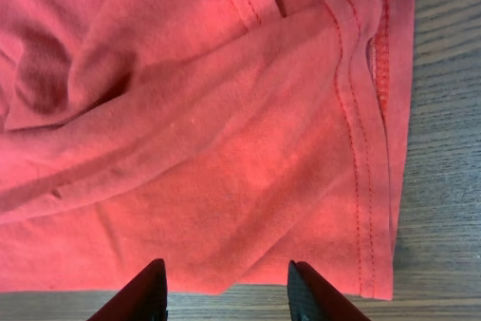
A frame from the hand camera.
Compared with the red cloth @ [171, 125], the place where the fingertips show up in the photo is lower.
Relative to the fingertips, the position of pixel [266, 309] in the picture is lower.
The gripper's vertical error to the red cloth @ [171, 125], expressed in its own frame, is 26 mm up.
